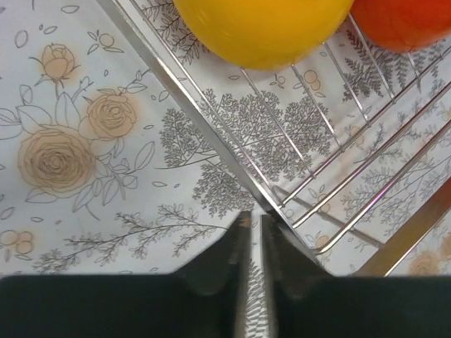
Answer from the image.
<question>In the direction the fingers point, how far is the yellow bowl located at column 262, row 24 ahead of the jaws?</question>
<answer>about 7.9 cm</answer>
<question>In which lateral direction, left or right, does the rack located at column 275, row 198 sit relative to the gripper?</question>
<answer>right</answer>
<question>how far in front of the tool tip is the rack located at column 275, row 198, along the approach</question>
<answer>about 6.6 cm</answer>
<question>Estimate how far the yellow bowl located at column 262, row 24 sits to the left or right of the gripper tips.</question>
<answer>right by 0.3 cm</answer>
